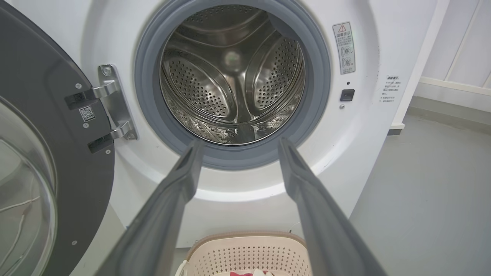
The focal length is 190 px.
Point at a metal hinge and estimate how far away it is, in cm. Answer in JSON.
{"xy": [108, 92], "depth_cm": 29.8}
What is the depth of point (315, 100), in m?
0.347
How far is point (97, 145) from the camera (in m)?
0.298
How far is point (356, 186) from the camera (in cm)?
44.5
